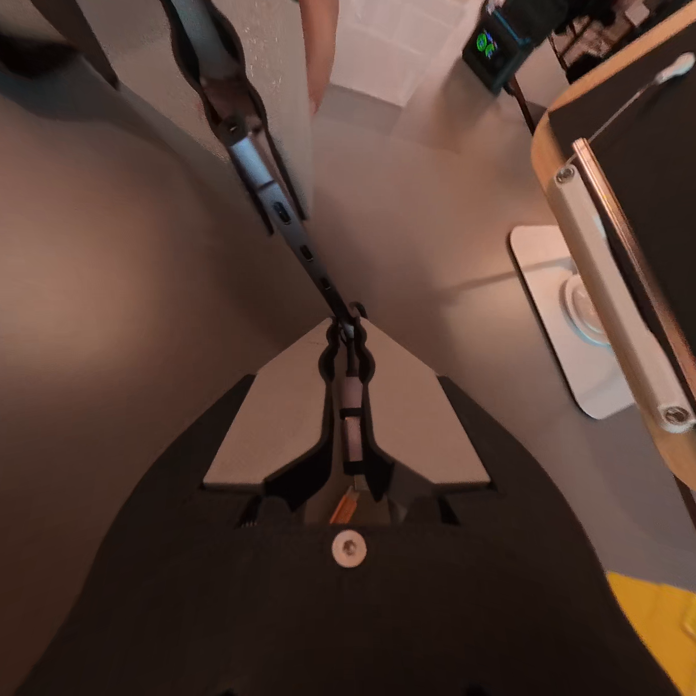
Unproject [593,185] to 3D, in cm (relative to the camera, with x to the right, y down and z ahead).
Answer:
(19.2, -12.7, 22.8)

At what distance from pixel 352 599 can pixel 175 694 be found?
0.02 metres

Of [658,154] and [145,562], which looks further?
[658,154]

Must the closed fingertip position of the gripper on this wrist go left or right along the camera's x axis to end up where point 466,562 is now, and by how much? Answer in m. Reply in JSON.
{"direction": "right", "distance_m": 0.020}

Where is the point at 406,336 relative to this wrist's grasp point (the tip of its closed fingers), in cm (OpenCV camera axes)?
(4.9, 0.5, 9.3)

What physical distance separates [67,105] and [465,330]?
343 mm

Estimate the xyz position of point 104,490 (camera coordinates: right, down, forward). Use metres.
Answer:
(-0.125, 0.073, 0.150)

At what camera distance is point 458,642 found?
40mm

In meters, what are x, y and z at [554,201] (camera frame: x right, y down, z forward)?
(0.172, -0.122, 0.243)

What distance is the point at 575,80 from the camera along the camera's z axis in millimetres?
2045

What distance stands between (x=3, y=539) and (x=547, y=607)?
213 millimetres

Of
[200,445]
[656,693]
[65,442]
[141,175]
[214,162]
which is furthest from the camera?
[214,162]

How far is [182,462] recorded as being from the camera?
0.07 meters

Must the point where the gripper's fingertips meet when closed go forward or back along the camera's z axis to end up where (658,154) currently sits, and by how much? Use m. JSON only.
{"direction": "forward", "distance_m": 0.056}

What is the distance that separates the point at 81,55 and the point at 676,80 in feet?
1.39

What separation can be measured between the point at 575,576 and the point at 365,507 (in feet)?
0.53

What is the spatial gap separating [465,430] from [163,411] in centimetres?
16.7

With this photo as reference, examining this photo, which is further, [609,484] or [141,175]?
[609,484]

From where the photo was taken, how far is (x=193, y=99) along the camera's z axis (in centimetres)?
9.5

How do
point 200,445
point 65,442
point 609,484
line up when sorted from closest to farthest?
point 200,445 < point 65,442 < point 609,484

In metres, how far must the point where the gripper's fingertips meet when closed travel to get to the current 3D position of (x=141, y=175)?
0.19

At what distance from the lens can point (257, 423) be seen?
7.8 centimetres

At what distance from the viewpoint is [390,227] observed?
274 millimetres

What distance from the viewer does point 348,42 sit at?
268mm

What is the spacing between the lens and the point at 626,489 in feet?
0.95

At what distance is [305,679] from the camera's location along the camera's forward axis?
37 millimetres
